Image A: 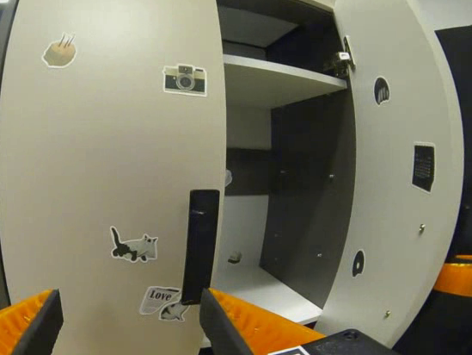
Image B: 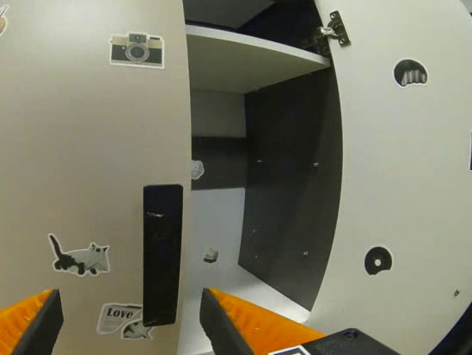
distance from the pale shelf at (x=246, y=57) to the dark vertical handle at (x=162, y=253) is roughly three hundred nine millimetres
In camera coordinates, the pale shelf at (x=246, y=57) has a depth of three hundred fifty-five millimetres.
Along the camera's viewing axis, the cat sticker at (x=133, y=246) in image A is two hundred sixty-five millimetres out.
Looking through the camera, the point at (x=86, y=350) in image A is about two hundred fifty-seven millimetres away.
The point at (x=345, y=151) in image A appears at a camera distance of four hundred forty-eight millimetres.
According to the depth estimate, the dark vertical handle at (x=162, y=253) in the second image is one hundred ninety-five millimetres from the camera.
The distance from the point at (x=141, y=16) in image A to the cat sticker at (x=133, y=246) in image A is two hundred ninety-three millimetres.
